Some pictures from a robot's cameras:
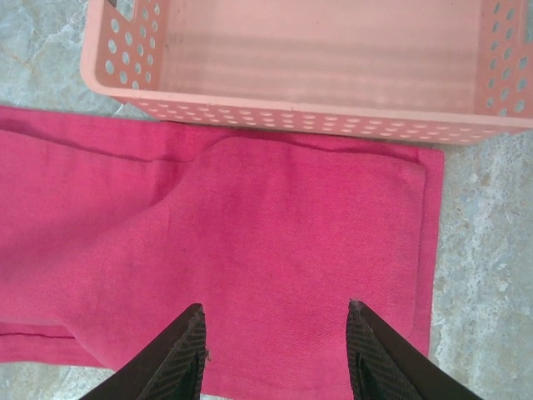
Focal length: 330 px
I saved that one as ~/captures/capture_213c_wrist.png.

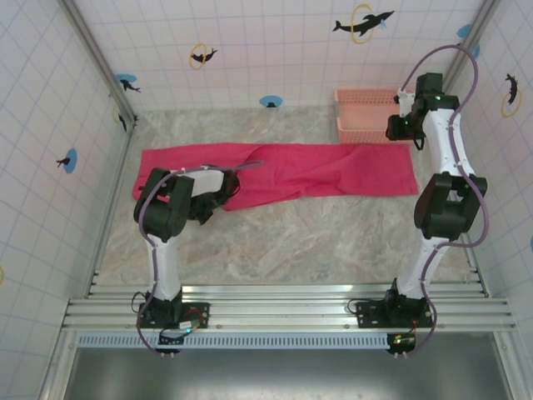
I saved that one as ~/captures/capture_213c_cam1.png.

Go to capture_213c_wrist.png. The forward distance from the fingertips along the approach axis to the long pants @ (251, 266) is 0.150 metres.
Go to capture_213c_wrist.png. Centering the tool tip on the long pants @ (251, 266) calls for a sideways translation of 0.018 metres to the left.
